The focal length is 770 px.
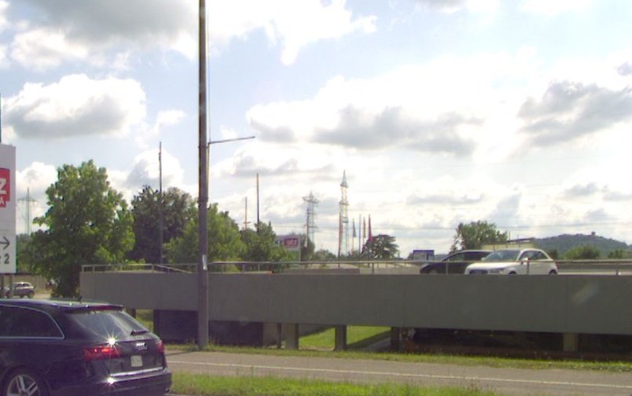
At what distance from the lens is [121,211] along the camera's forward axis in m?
37.8

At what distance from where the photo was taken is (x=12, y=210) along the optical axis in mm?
25101

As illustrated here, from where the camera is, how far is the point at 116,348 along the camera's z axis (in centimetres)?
838

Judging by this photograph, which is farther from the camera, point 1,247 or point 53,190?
point 53,190

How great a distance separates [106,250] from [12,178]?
10760 mm

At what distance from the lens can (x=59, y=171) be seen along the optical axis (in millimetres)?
38491

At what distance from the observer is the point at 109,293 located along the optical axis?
2814 centimetres

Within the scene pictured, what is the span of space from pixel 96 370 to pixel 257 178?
2443 inches

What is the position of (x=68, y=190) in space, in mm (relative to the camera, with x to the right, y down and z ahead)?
(-12155, -446, 36743)

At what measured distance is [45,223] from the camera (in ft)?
125

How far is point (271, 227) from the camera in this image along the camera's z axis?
6153cm

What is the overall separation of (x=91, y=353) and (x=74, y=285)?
101 ft

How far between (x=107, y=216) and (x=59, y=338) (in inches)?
1178

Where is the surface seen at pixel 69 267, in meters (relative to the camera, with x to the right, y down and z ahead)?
(-12.15, 3.18, 36.54)

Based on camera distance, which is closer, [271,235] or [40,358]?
[40,358]

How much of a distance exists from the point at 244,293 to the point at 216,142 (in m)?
6.04

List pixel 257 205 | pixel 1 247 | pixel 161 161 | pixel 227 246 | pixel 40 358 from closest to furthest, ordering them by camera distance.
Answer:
1. pixel 40 358
2. pixel 1 247
3. pixel 227 246
4. pixel 161 161
5. pixel 257 205

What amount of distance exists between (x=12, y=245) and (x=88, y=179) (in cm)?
1333

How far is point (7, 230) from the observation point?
81.5ft

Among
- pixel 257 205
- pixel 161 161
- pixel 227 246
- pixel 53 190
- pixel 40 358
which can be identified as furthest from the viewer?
pixel 257 205

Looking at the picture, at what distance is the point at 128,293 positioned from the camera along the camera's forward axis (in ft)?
90.4

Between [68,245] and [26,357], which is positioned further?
[68,245]

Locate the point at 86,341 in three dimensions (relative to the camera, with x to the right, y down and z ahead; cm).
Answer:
(-253, 149, 815)
